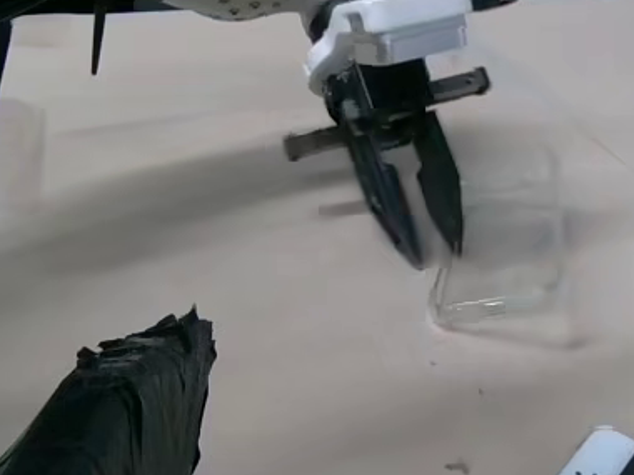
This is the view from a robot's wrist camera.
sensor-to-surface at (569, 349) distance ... 26.5 cm
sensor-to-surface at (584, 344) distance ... 26.7 cm
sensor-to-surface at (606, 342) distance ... 26.7 cm
